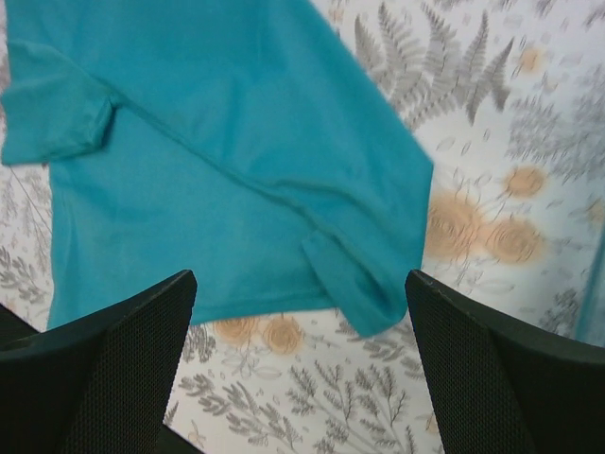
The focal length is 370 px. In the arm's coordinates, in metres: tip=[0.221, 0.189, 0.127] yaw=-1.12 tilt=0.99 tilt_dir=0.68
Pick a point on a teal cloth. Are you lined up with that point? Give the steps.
Teal cloth: pixel (219, 142)
Where the gripper would land if it went straight down: (352, 272)
Error right in the image ≈ -0.112 m
Error up in the image ≈ 0.104 m
Image right, in the arm's axes = (cos(yaw), sin(yaw)) = (cos(-1.12), sin(-1.12)) = (0.436, -0.900)
Image up, in the arm's axes = (-sin(yaw), cos(yaw)) = (0.900, 0.436)
Move = error right · image right + error up · image up = -0.112 · (0.436, -0.900) + 0.104 · (0.900, 0.436) = (0.045, 0.146) m
Target = tip + move = (0.221, 0.189) + (0.045, 0.146) = (0.266, 0.335) m
Distance to move = √(0.045² + 0.146²) = 0.153 m
Lined up (within 0.02 m)? 0.153 ≥ 0.02, so no
